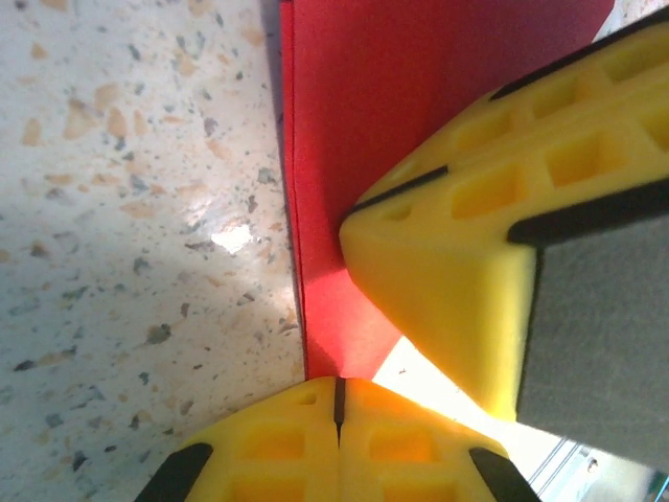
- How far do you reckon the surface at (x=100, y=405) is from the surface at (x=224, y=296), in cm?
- Roughly 2.5 centimetres.
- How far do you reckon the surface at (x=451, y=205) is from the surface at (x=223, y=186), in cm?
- Roughly 3.5 centimetres.
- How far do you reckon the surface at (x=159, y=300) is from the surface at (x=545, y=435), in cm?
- Roughly 21.7 centimetres.
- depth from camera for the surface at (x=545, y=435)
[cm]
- Roughly 20.7 centimetres.
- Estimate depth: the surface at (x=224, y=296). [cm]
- Roughly 6.9 centimetres.
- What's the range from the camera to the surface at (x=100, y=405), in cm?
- Roughly 6.2 centimetres.
